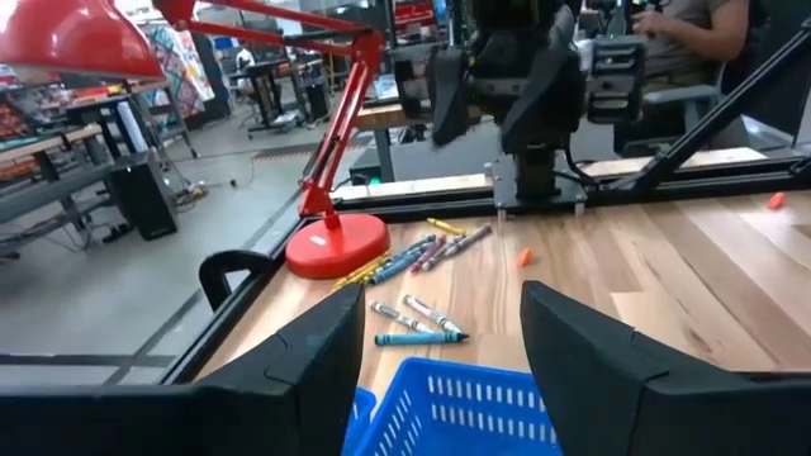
Input: Measure the sideways offset of the blue crayon at (415, 337) from the jaws. In millimeters, please. Answer in JSON. Use signs: + is left.
Output: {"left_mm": 4}
Input: How far must the end effector move forward until its tips are level with the red crayon at (437, 245) in millimeters? Answer in JSON.
Output: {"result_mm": 420}
Input: Camera-to-blue crayon at (415, 337) range in millimeters? Answer in JSON.
Output: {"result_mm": 398}
